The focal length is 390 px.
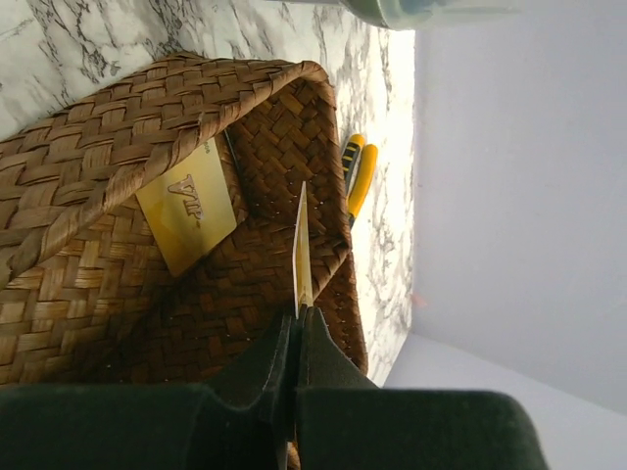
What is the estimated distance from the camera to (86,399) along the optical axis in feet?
0.104

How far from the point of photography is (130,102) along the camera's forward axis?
14.0 cm

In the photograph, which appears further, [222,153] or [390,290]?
[390,290]

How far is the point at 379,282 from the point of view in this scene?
1.774 feet

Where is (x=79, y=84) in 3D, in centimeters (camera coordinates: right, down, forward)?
(-9.5, -6.2, 15.2)

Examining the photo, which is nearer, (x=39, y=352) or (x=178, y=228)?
(x=39, y=352)

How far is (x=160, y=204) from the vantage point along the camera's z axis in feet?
0.659

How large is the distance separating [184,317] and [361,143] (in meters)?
0.232

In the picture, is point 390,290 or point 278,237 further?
point 390,290

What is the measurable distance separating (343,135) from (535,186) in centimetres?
29.8

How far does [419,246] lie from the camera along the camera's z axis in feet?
2.320

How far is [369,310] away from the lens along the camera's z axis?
0.534m

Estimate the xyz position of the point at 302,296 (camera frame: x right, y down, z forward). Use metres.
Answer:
(-0.005, 0.018, 0.122)

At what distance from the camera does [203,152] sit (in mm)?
214

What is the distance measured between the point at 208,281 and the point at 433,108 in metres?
0.404

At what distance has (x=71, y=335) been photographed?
17.5cm

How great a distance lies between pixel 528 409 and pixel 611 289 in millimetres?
260

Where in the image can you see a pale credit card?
(302,246)
